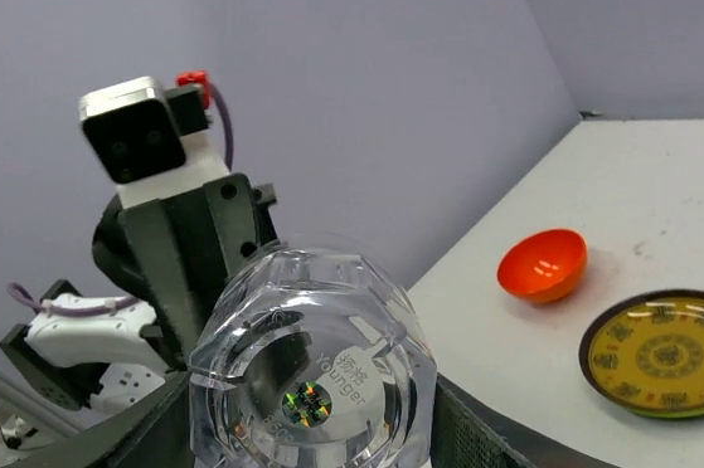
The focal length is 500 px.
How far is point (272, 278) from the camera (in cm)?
14.2
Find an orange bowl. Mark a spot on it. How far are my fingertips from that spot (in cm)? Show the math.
Where the fingertips would meet: pixel (310, 364), depth ≈ 14.9 cm
Orange bowl: pixel (544, 266), depth ≈ 65.4 cm
Ahead = object depth - fingertip depth = 65.4 - 14.9 = 50.5 cm
Right of the fingertips ≈ 30.6 cm
Down from the fingertips ≈ -6.9 cm
Distance = √(ahead² + right² + down²) = √(50.5² + 30.6² + (-6.9)²) = 59.4 cm
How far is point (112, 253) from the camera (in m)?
0.322
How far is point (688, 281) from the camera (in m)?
0.537
